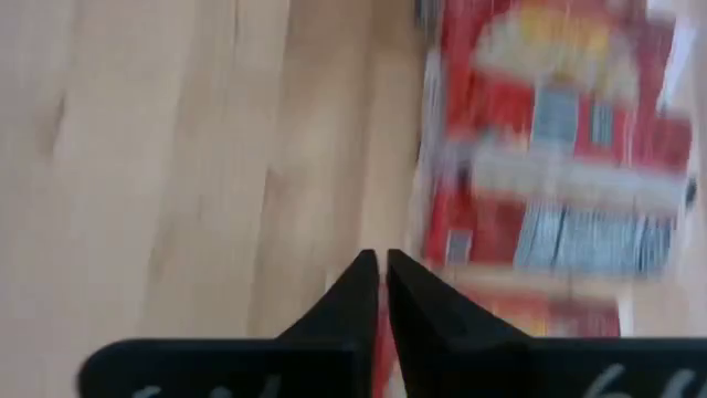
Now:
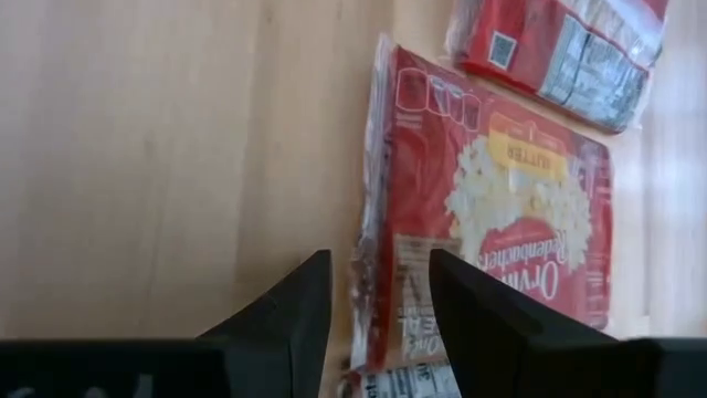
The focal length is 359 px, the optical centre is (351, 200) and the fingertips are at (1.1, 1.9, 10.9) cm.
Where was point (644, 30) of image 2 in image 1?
[653, 185]
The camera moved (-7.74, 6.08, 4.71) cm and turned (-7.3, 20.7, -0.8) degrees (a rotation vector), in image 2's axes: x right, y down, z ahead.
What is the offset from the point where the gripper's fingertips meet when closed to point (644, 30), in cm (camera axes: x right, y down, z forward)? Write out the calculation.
Same point in image 1: (653, 185)
Lens distortion: small
Without the rotation = (653, 185) rotated by (7.3, -20.7, 0.8) degrees = (480, 148)
Parallax in x = 480 - 644 = -164 px
Pixels from centre = 480 - 351 = 129 px
Depth = (focal length × move right - pixels from centre × move ahead) / parallax = (359 × (-7.74) - 129 × 4.71) / (-164) = (-2778.66 - 607.59) / (-164) = -3386.25 / (-164) = 20.6 cm
Right of the camera ≈ 17.0 cm
Down from the camera ≈ -10.0 cm
From the fingertips = (right, down, depth) - fingertips = (17.0, -10.0, 20.6) - (1.1, 1.9, 10.9) = (15.9, -11.9, 9.7) cm
Would closing now pinch that exact spot? no
